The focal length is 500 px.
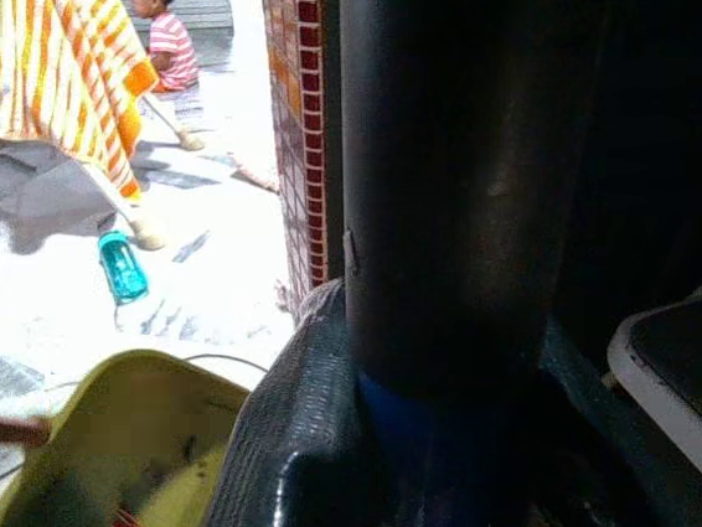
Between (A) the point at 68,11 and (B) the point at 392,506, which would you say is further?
(A) the point at 68,11

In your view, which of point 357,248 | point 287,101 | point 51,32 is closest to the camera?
point 357,248

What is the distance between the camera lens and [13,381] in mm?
989

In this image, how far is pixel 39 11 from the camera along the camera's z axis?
1037 mm

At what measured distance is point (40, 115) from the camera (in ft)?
3.602

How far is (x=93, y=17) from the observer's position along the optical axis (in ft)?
3.729

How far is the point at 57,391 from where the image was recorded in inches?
38.26

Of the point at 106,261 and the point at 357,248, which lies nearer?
the point at 357,248

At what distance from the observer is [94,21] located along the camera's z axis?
114.2 cm

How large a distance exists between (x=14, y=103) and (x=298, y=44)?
89.7 centimetres

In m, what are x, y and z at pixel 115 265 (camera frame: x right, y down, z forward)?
(-0.533, 0.006, 1.179)

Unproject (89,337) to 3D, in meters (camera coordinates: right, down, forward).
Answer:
(-0.535, 0.153, 1.065)

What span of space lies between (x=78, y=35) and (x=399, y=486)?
131.0 centimetres

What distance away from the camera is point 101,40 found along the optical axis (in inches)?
45.85

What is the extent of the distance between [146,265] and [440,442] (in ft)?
4.129

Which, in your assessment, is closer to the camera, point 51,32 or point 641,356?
point 641,356

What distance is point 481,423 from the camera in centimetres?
6.1

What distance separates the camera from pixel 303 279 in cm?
69.0

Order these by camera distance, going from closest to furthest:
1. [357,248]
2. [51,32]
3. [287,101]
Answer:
1. [357,248]
2. [287,101]
3. [51,32]

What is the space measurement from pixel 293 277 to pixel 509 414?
72.2 cm

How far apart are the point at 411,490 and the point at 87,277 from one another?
50.54 inches

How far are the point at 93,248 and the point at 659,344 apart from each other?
1.212 meters

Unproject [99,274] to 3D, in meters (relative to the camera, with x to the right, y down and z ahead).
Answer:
(-0.580, 0.026, 1.201)
